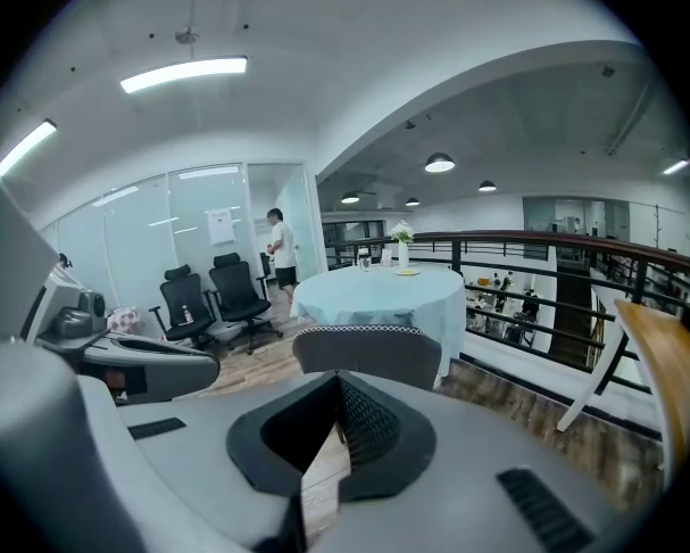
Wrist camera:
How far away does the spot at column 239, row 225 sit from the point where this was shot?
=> around 206 cm
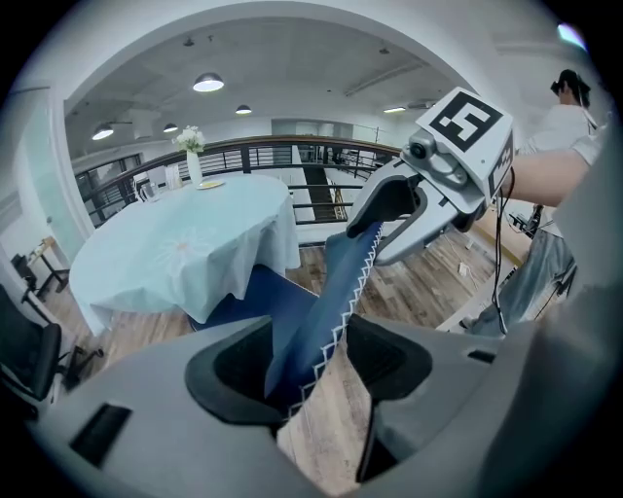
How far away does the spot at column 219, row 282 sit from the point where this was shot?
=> around 27 cm
